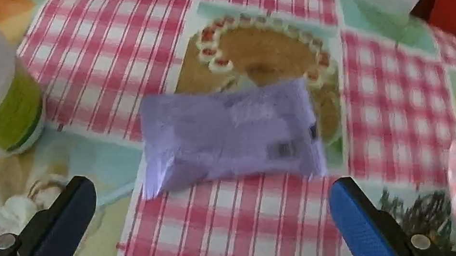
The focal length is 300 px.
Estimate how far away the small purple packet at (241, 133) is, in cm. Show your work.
Real span ≈ 10.1 cm
Endpoints: (145, 147), (315, 124)
Apparent span = √((315 − 145)² + (147 − 124)²) = 172 px
Depth = focal length × real span / apparent span = 300 × 10.1 / 172 = 17.6 cm
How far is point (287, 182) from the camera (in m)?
0.163
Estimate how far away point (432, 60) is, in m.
0.223
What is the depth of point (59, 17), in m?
0.209
